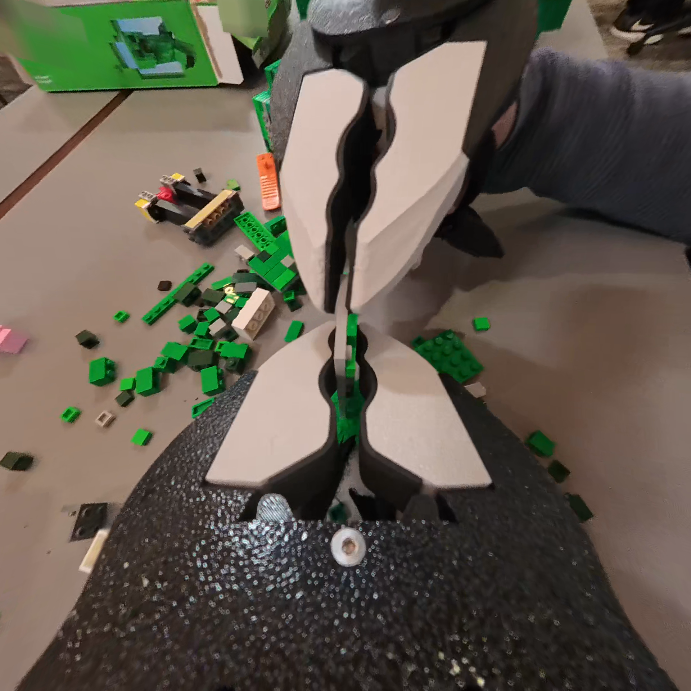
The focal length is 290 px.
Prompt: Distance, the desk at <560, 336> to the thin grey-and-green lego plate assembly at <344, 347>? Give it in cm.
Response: 16.3 centimetres

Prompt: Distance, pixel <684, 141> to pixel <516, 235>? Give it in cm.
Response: 8.9 centimetres

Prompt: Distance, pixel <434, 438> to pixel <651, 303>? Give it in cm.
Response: 21.5 centimetres

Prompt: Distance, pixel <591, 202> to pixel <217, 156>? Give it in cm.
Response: 33.6 centimetres

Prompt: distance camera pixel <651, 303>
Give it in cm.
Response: 18.7 centimetres

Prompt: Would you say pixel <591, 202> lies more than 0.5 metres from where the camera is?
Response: No

